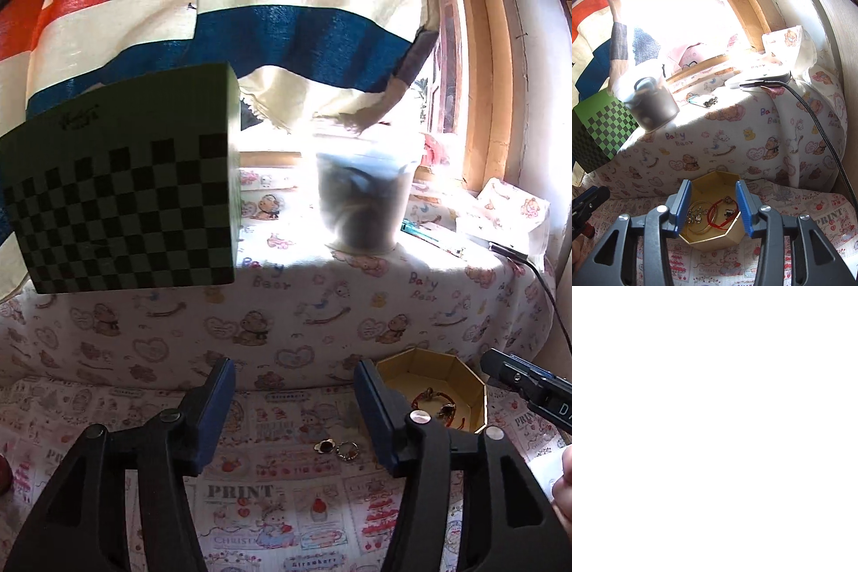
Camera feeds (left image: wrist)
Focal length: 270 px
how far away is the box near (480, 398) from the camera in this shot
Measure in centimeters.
I'd estimate 19.3cm.
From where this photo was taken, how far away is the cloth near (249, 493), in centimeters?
The camera is 16.8cm from the cloth near (249, 493).
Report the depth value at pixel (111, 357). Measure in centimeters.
21.9cm from the camera.
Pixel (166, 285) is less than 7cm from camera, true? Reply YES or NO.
NO
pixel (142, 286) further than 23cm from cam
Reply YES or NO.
NO
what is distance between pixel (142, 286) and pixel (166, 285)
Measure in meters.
It comes to 0.017m.
